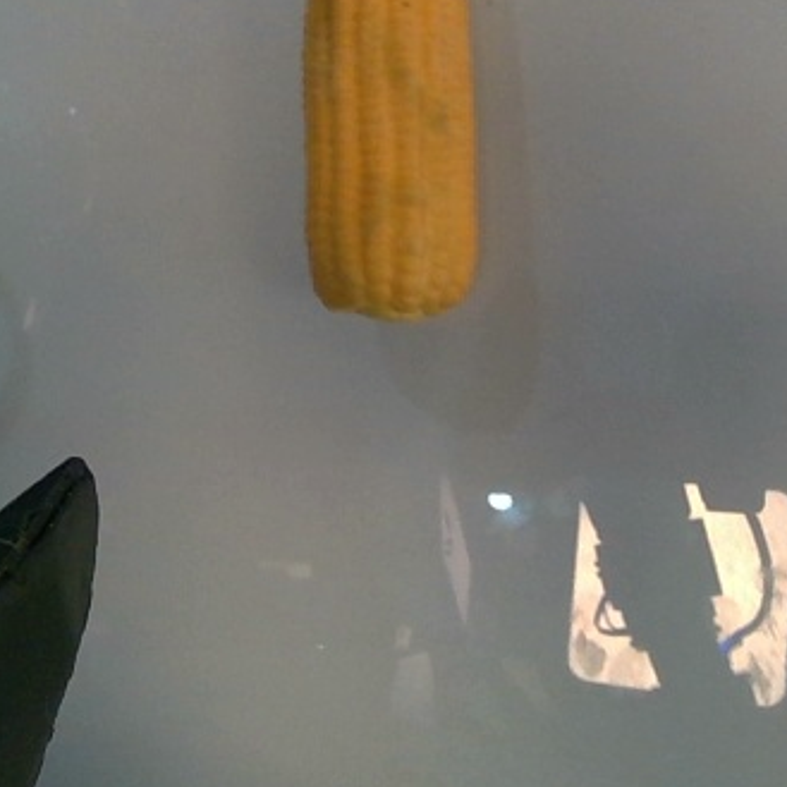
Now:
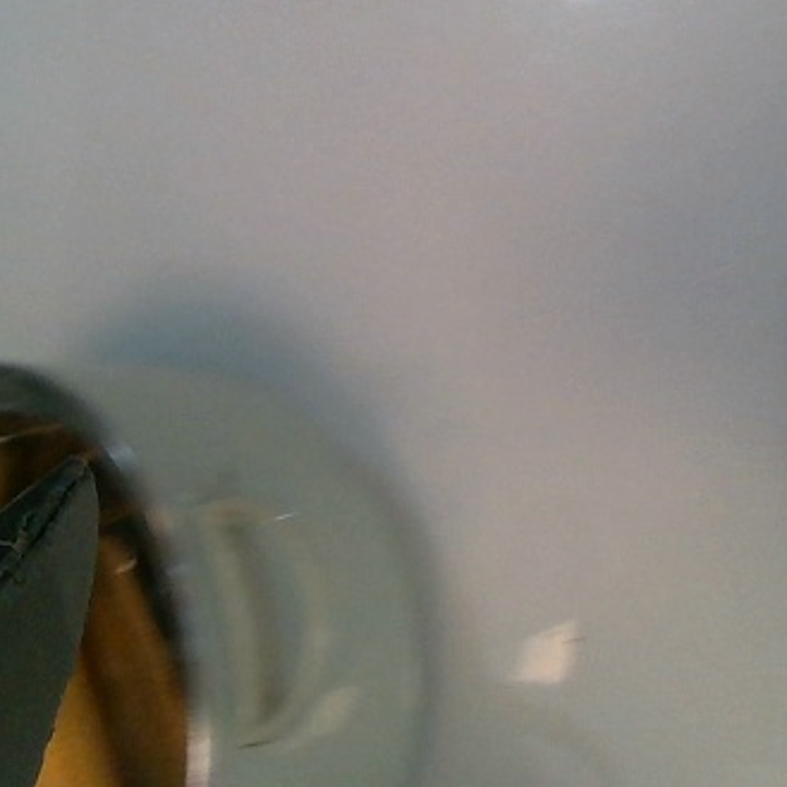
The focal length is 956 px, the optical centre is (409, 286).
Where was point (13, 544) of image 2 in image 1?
on the gripper
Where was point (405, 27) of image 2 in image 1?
out of view
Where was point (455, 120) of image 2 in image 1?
out of view
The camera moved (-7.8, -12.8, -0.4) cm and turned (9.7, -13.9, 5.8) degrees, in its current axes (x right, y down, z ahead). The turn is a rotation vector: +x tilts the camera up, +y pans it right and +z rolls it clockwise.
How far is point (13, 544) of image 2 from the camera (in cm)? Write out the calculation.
In image 1: it moves with the camera, so can't triangulate
Depth by eye ≈ 8.4 cm
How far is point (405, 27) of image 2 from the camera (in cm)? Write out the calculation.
In image 1: out of view, so can't triangulate
Depth by eye ≈ 46.8 cm
